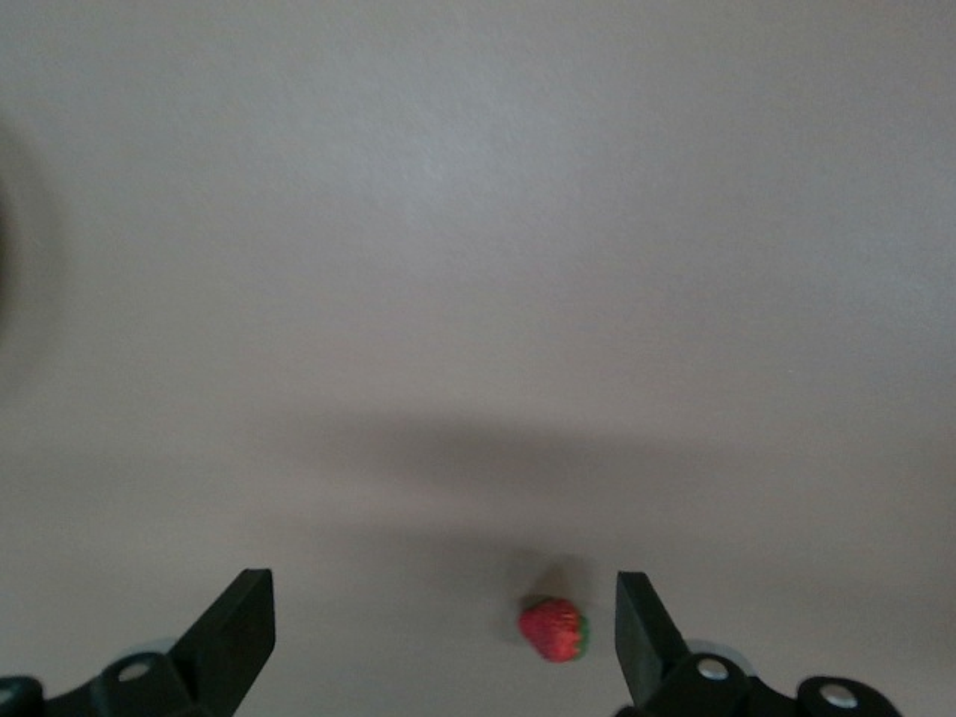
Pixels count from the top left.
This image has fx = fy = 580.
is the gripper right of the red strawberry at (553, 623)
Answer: no
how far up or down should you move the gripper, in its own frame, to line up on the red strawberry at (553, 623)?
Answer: down: 8.6 cm
